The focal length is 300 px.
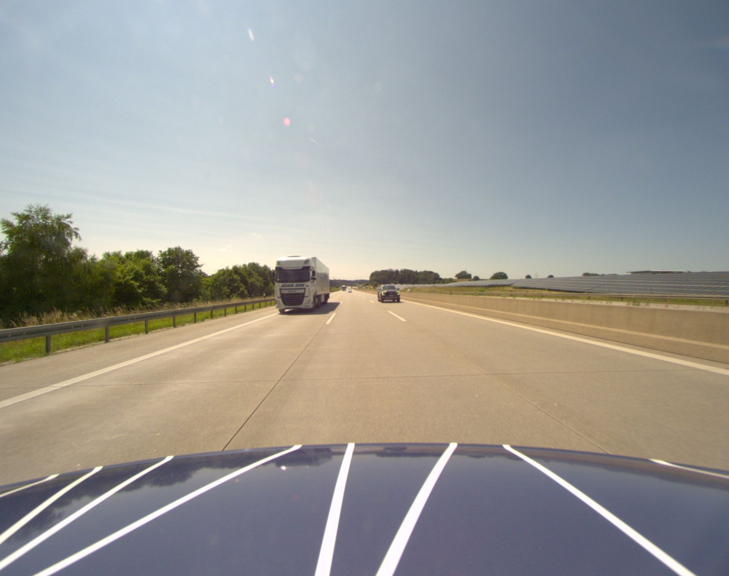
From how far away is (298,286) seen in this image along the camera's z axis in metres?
20.0

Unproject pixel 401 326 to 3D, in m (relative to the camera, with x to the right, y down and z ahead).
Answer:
(1.52, 1.61, 12.78)

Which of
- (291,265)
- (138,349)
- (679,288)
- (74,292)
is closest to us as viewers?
(138,349)

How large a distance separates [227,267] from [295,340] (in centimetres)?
6768

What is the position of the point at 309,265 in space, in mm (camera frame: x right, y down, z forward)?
(-3773, -1485, 20222)

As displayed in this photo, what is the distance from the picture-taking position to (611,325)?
8.05 m

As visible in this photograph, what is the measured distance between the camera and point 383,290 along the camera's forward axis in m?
35.0

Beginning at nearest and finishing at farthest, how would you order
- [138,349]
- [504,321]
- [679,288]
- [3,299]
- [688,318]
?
[688,318] < [138,349] < [504,321] < [3,299] < [679,288]

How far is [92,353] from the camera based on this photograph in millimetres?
8487

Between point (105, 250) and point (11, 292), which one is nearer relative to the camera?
point (11, 292)

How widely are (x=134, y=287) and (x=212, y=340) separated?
35.3 m

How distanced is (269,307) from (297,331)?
60.3ft

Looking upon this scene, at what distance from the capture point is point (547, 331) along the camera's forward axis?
1032cm

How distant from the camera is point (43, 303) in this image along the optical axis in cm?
2470

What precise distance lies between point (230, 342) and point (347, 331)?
13.5 ft

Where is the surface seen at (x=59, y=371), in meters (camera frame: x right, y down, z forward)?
(-6.99, 1.90, 6.59)

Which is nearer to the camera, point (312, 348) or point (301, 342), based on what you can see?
point (312, 348)

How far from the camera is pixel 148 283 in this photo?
136 feet

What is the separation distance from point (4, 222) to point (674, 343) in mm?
41752

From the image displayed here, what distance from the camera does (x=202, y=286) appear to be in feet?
165

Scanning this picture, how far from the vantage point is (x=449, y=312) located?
18.3m

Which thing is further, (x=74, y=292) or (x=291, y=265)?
(x=74, y=292)

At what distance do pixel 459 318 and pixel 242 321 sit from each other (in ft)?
38.0
